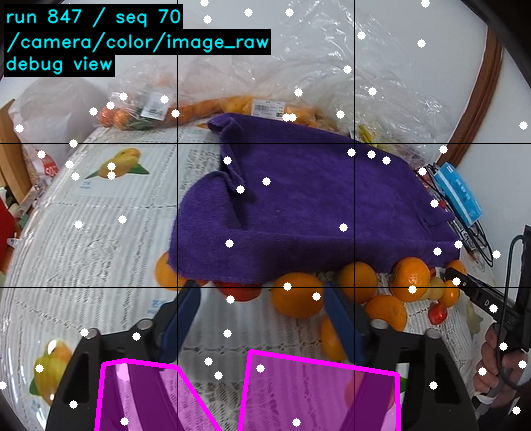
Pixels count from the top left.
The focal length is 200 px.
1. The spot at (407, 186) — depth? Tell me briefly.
Maybe 11.3 inches.
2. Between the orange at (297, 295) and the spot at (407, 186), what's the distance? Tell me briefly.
Best guess: 12.1 inches.
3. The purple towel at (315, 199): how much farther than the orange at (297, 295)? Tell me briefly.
About 3.6 inches further away.
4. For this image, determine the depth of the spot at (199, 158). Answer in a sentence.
I'd estimate 8.9 inches.
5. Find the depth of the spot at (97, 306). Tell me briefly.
Approximately 4.1 inches.
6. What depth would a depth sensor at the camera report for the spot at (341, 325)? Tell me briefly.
3.2 inches or so.
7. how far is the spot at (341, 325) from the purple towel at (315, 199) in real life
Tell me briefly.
Around 6.1 inches.
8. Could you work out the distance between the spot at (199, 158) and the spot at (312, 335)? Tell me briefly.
Best guess: 8.6 inches.
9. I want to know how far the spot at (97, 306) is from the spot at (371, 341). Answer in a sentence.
The distance is about 6.6 inches.
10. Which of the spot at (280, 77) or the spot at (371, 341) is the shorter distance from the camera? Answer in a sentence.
I'd say the spot at (371, 341).
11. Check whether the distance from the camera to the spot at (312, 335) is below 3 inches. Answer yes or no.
no
